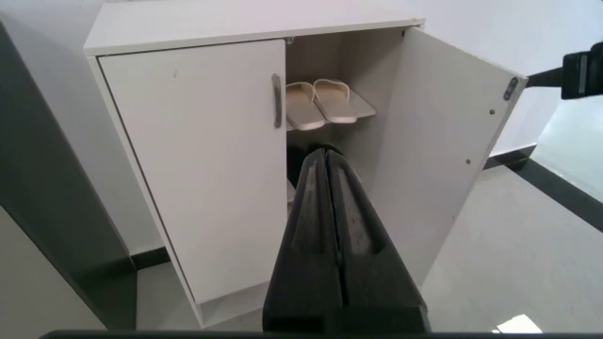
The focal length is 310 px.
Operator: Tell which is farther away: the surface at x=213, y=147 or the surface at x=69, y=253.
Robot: the surface at x=69, y=253
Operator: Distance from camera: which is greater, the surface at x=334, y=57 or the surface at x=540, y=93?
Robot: the surface at x=540, y=93
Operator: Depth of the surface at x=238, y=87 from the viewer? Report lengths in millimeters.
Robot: 477 millimeters
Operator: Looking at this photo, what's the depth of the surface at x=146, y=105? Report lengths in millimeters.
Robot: 444 millimeters
